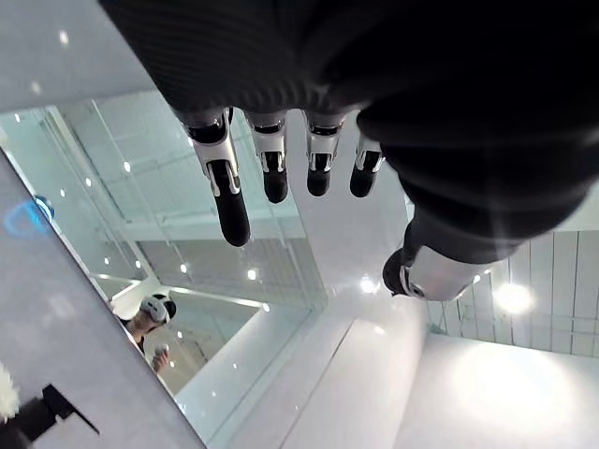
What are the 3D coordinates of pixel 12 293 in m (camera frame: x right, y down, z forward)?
(-0.420, 0.085, 0.395)

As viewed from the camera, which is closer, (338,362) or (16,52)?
(16,52)

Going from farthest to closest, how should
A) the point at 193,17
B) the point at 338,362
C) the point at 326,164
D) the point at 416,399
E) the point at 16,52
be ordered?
1. the point at 416,399
2. the point at 338,362
3. the point at 16,52
4. the point at 326,164
5. the point at 193,17

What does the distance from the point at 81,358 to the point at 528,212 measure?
0.607 meters

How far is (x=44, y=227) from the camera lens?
1.411ft

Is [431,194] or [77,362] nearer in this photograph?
[431,194]

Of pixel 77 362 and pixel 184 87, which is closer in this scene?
pixel 184 87

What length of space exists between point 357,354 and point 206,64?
3.991 feet

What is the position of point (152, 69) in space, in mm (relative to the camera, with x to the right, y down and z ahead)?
(-33, -35, 60)

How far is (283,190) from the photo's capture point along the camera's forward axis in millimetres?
200

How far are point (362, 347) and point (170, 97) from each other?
123.5 centimetres

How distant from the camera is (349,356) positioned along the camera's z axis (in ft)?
3.597

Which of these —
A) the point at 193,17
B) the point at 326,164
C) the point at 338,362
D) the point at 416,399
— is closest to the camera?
the point at 193,17

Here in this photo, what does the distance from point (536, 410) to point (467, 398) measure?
0.256 meters

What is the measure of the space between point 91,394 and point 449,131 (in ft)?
2.071

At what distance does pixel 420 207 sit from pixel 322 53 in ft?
0.202

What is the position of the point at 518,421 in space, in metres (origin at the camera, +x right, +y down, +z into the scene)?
(0.858, 0.765, 1.139)

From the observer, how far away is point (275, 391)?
872mm

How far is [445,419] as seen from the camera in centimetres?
120.4

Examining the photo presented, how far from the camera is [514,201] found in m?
0.072

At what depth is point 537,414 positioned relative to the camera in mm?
1137

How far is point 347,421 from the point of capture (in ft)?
3.348

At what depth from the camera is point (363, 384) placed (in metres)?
1.119
